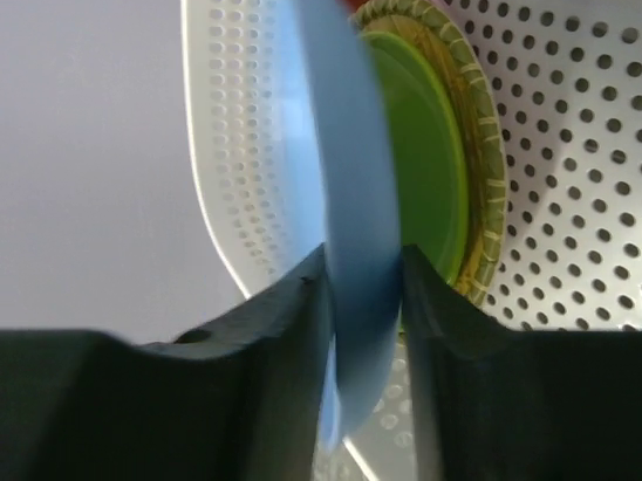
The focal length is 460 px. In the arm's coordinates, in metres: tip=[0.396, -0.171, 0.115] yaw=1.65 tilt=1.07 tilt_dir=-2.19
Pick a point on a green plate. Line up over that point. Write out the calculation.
Green plate: at (428, 148)
Spot straight below the gripper: (477, 225)
Gap right in the picture: about -0.026 m
Gap up in the picture: about 0.027 m
Picture right, in the arm's axes = (cos(yaw), sin(yaw)) = (cos(1.65), sin(1.65)) = (-0.079, 0.997)
Picture up, in the arm's axes = (-sin(yaw), cos(yaw)) = (-0.997, -0.079)
Move = gap right * picture right + gap up * picture up = -0.026 * (-0.079, 0.997) + 0.027 * (-0.997, -0.079) = (-0.025, -0.028) m
New position = tip + move = (0.396, -0.171) + (-0.025, -0.028) = (0.371, -0.199) m
Length of the move = sqrt((-0.025)^2 + (-0.028)^2) = 0.038 m
Lined up before moving (within 0.02 m)? 0.038 >= 0.02, so no
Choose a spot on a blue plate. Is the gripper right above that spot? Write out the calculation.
Blue plate: at (342, 199)
Spot straight below the gripper: (477, 225)
Gap right in the picture: about 0.015 m, after correcting for the viewing angle (in raw pixels, the point is left of the landing spot)
Gap up in the picture: about 0.025 m
Picture right, in the arm's axes = (cos(yaw), sin(yaw)) = (cos(1.65), sin(1.65)) = (-0.079, 0.997)
Picture up, in the arm's axes = (-sin(yaw), cos(yaw)) = (-0.997, -0.079)
Move = gap right * picture right + gap up * picture up = 0.015 * (-0.079, 0.997) + 0.025 * (-0.997, -0.079) = (-0.026, 0.013) m
New position = tip + move = (0.396, -0.171) + (-0.026, 0.013) = (0.370, -0.158) m
Length of the move = sqrt((-0.026)^2 + 0.013^2) = 0.029 m
Lined up (within 0.02 m)? 0.029 >= 0.02, so no
